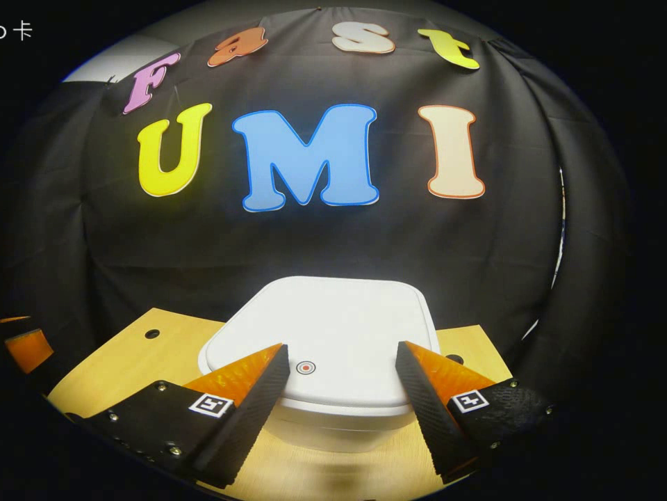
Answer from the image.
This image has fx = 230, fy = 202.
- the little round button seen at (304, 367) or the point at (458, 221) in front: The little round button seen at (304, 367)
- distant one of the point at (470, 379), the point at (203, 171): The point at (203, 171)
- camera-nearest of the point at (513, 255) and the point at (485, 355): The point at (485, 355)
